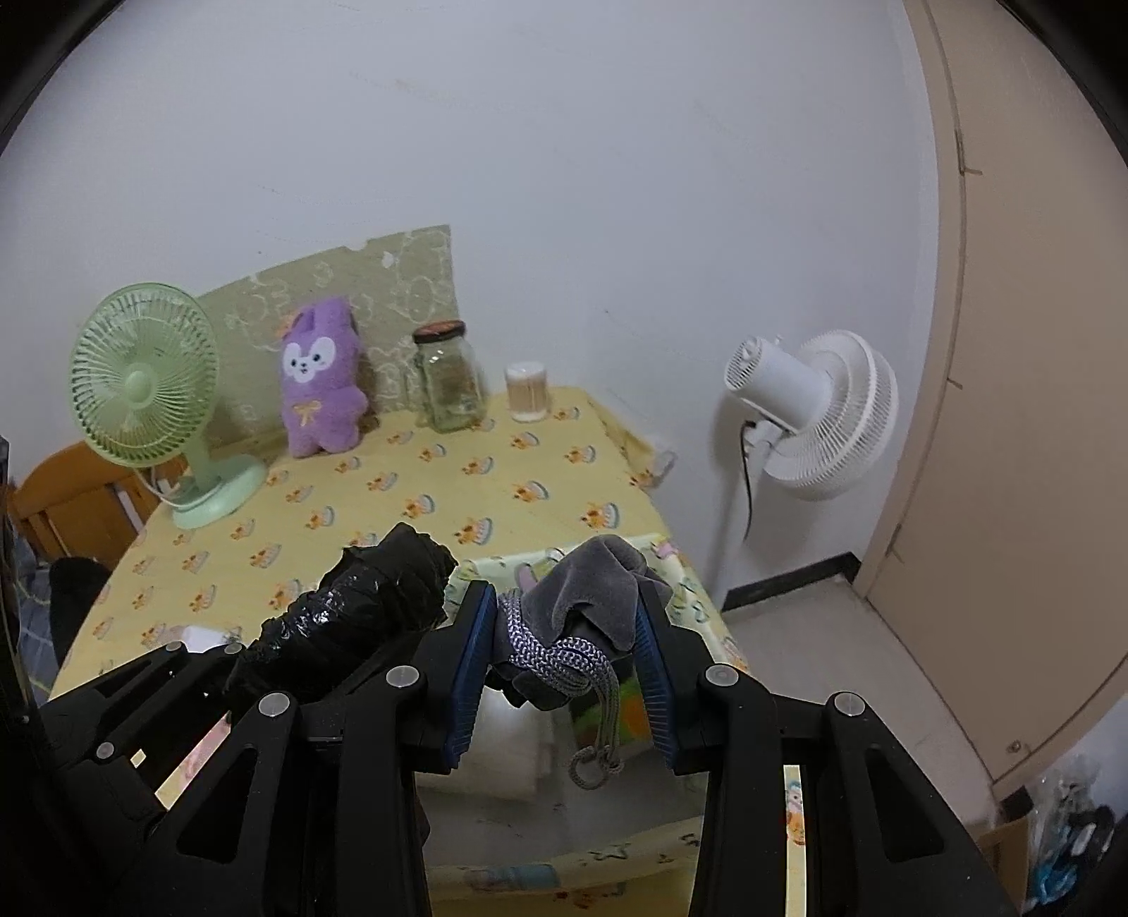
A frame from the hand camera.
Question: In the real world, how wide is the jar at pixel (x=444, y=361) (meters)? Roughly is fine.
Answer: 0.08 meters

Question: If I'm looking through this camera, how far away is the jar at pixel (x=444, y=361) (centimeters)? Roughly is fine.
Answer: 52 centimeters

